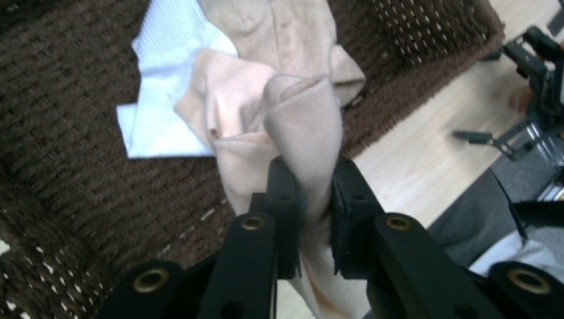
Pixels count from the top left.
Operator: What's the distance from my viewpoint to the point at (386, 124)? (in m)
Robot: 0.213 m, roughly.
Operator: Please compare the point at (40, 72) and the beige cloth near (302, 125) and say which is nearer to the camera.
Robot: The beige cloth near (302, 125), by the look of it.
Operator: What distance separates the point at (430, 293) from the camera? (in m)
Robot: Looks like 0.050 m.
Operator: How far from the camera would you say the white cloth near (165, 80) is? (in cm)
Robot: About 26.6 cm from the camera.
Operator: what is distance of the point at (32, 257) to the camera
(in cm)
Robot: Roughly 19.4 cm.
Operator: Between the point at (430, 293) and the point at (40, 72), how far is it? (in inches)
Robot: 12.7 in
